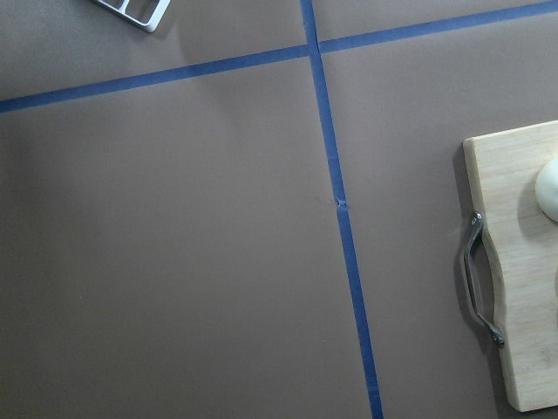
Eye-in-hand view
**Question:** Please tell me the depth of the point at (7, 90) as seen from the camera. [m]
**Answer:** 0.343 meters

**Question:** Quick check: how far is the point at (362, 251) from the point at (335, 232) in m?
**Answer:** 0.029 meters

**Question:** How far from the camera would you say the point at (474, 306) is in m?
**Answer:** 0.349 meters

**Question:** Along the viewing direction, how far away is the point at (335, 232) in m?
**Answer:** 0.351 meters

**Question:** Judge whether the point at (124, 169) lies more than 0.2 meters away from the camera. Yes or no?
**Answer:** yes

